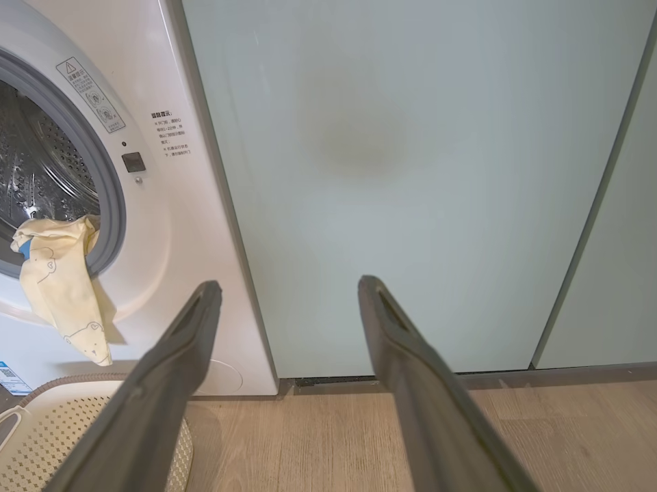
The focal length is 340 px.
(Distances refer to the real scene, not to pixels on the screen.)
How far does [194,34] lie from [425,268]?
14.67 inches

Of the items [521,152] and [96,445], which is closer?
[96,445]

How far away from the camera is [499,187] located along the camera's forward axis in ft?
1.290

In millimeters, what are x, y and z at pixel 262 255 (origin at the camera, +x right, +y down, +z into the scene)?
(-86, 14, 434)

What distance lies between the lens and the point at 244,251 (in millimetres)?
444

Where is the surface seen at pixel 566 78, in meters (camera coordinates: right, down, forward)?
(0.224, -0.158, 0.330)

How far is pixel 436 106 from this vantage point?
340mm

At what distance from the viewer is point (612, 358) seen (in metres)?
0.568

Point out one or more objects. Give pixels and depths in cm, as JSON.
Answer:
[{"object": "slanted pale sticker", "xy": [91, 94], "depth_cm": 32.9}]

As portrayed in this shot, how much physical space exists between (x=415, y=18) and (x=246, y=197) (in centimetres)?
24.1

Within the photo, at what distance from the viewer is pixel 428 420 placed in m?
0.069

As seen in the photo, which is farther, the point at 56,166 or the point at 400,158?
the point at 56,166

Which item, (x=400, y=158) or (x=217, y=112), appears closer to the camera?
(x=217, y=112)

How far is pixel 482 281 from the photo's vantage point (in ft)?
1.546

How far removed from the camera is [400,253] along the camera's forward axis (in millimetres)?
439

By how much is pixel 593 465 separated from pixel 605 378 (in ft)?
0.616

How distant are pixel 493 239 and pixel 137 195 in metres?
0.447

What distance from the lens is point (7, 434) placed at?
46.0 cm
